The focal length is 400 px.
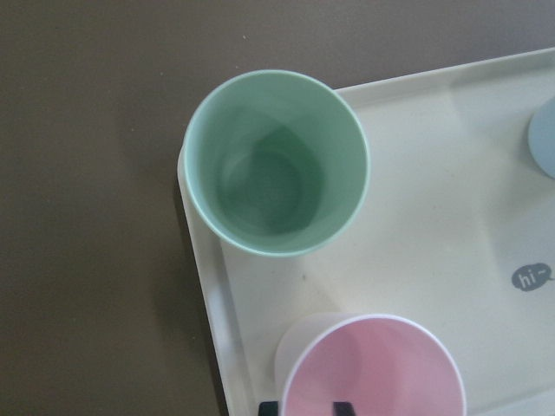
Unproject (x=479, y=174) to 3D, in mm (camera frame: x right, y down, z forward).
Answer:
(131, -23, 262)

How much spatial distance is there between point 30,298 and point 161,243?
3.12 inches

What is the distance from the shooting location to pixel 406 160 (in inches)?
10.14

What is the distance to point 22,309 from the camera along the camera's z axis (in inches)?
9.01

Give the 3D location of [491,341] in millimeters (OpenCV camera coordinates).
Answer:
(134, 83, 254)

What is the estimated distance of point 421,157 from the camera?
25.9 cm

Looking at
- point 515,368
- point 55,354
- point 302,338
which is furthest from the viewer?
point 515,368

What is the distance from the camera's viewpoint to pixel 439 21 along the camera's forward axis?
0.270 meters

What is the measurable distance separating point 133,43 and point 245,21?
0.072 m

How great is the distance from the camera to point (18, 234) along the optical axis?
0.762 feet

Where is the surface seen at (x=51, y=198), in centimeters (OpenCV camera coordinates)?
(-13.2, -0.7, 23.6)

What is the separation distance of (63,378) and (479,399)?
0.248 metres

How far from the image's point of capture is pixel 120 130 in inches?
9.57

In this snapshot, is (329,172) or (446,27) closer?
(329,172)

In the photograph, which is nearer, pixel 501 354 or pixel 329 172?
pixel 329 172

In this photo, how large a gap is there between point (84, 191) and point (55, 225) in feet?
0.084

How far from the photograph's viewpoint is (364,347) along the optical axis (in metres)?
0.232

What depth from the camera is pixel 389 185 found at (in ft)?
0.838

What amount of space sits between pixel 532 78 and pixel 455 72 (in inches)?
2.21

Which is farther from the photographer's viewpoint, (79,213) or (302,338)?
(79,213)

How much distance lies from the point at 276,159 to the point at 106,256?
11.6cm

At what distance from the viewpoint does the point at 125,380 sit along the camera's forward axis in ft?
0.759

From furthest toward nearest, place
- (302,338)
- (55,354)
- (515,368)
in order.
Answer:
(515,368), (55,354), (302,338)
